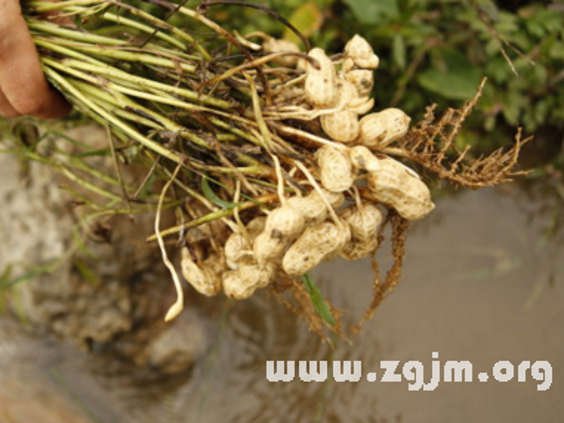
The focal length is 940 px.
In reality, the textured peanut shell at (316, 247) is 1.7 cm wide.
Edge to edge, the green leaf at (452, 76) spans 3.5 cm.
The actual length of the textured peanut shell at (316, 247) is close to 3.6 cm.
